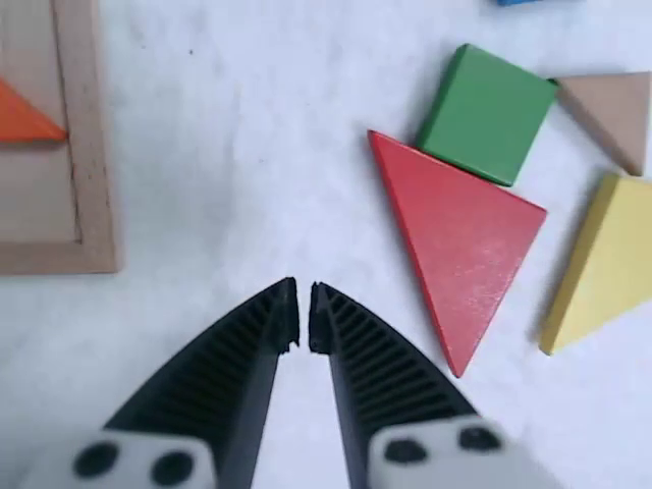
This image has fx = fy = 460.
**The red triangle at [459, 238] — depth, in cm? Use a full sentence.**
Measured from the camera, the red triangle at [459, 238] is 15.8 cm away.

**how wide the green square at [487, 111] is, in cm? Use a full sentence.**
Measured across, the green square at [487, 111] comes to 3.6 cm.

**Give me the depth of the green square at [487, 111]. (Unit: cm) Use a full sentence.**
The range from the camera to the green square at [487, 111] is 15.1 cm.

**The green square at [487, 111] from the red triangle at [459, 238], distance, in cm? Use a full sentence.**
The distance separating the green square at [487, 111] and the red triangle at [459, 238] is roughly 4.3 cm.

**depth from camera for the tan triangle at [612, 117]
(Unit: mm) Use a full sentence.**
The tan triangle at [612, 117] sits 156 mm from the camera.

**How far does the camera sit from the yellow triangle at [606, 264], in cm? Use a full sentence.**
The z-distance from the camera to the yellow triangle at [606, 264] is 16.6 cm.

